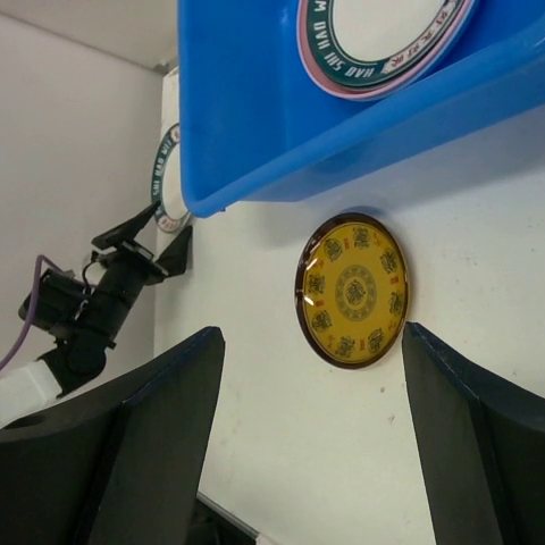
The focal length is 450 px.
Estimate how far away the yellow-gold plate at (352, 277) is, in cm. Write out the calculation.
True size ≈ 14.7 cm
Edges: (352, 214), (352, 367)
Size in the image = 367 - 214 = 153 px
Depth = focal length · true size / size in the image = 450 · 14.7 / 153 = 43.2 cm
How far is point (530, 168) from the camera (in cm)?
32.5
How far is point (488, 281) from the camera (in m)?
0.346
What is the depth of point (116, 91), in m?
0.832
